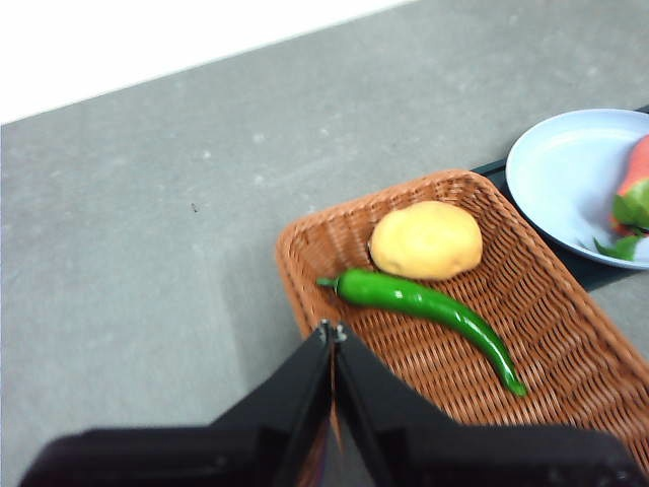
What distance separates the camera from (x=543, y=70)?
0.576 m

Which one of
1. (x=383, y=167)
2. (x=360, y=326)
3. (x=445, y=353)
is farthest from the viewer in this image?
(x=383, y=167)

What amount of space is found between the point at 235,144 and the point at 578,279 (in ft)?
1.312

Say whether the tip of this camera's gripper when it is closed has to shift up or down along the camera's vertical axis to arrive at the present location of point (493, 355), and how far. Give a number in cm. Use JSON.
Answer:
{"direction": "down", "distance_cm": 5.5}

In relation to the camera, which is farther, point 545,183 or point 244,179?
point 244,179

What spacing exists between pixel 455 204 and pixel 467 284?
0.072m

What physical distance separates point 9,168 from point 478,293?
23.09 inches

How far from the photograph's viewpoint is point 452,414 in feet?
1.085

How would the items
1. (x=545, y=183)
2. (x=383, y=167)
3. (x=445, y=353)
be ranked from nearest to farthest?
(x=445, y=353)
(x=545, y=183)
(x=383, y=167)

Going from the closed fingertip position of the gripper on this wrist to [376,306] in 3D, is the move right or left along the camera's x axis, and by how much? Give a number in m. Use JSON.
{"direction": "right", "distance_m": 0.036}

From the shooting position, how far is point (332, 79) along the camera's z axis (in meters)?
0.623

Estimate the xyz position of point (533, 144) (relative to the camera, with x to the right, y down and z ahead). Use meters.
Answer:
(0.207, -0.102, 0.476)

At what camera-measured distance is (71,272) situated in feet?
1.549

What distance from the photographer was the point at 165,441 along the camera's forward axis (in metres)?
0.055

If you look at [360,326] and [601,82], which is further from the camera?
[601,82]

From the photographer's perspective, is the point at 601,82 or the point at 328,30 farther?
the point at 328,30

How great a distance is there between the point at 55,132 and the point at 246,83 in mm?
266

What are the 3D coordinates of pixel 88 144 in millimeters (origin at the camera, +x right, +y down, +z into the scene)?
(-315, -129, 599)

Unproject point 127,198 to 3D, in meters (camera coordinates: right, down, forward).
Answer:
(-0.234, -0.052, 0.529)

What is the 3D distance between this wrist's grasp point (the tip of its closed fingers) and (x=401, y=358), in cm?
24.1

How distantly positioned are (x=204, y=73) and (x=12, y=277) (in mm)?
368

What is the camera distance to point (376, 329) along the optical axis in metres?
0.378

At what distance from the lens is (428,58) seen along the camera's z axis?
2.044ft

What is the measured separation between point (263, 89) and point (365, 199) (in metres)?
0.311

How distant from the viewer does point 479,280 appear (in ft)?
1.292

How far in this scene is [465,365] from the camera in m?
0.351

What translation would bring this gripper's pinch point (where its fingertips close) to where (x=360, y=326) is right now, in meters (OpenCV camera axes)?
(0.024, 0.041, 0.249)
